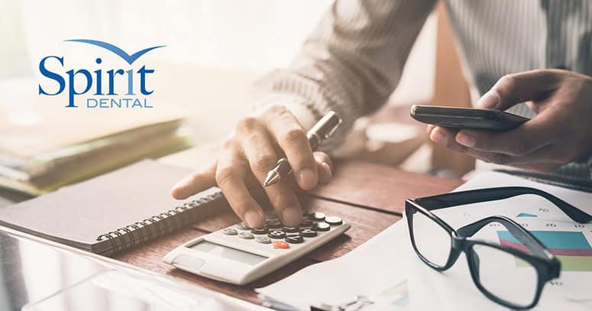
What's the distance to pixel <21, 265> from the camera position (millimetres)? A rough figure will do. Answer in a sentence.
In this image, the depth of pixel <21, 265> is roughly 773 mm.
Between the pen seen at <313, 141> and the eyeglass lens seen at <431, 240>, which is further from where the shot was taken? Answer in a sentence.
Comparing the eyeglass lens seen at <431, 240> with the pen seen at <313, 141>, the object at greater depth is the pen.
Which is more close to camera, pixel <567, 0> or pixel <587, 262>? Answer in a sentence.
Between pixel <567, 0> and pixel <587, 262>, the lens is nearest to pixel <587, 262>.
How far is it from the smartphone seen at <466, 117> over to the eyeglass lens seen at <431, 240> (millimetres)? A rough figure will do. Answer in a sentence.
distance from the smartphone seen at <466, 117> to the eyeglass lens seen at <431, 240> is roughly 111 mm
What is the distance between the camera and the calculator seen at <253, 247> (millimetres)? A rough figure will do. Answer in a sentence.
The camera's distance to the calculator seen at <253, 247> comes out to 766 mm.
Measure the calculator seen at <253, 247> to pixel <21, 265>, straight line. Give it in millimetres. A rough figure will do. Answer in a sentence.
The distance separating the calculator seen at <253, 247> and pixel <21, 265> is roughly 186 mm.
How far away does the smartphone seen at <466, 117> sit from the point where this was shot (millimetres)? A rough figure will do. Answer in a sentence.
From the lens, the smartphone seen at <466, 117> is about 814 mm away.
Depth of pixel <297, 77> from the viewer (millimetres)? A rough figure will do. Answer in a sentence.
From the look of it, pixel <297, 77> is 1083 mm from the camera.
